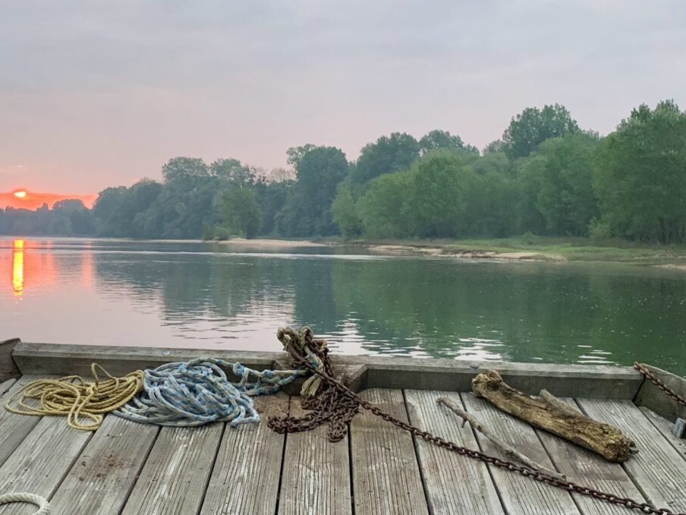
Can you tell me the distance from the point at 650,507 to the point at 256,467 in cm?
162

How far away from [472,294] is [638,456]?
101 ft

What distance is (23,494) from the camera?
3.36 meters

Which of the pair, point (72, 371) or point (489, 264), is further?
point (489, 264)

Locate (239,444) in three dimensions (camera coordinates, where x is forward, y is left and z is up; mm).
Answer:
(4160, 506, -898)

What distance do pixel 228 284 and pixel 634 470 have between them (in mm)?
37628

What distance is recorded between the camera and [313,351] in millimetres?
5031

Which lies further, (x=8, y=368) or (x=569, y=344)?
(x=569, y=344)

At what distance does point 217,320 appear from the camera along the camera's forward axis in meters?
25.6

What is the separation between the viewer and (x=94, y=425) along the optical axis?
4.28 m

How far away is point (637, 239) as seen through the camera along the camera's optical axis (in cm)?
7448

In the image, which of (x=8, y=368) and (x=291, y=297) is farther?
(x=291, y=297)

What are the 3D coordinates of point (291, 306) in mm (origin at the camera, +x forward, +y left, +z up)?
(29832, 1850, -1683)

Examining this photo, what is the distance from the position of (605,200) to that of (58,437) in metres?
72.8

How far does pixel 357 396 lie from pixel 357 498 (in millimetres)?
1215

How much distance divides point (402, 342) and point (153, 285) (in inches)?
865

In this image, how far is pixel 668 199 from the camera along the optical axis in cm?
6930

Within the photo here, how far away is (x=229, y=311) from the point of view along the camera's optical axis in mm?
28298

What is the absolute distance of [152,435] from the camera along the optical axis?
13.9ft

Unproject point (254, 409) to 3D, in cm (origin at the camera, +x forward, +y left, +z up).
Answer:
(457, 48, -80)

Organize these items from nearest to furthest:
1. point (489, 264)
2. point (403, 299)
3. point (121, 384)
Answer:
point (121, 384) → point (403, 299) → point (489, 264)

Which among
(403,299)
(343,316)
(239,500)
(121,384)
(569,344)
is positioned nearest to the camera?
(239,500)

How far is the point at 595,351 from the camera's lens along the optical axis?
62.8 feet
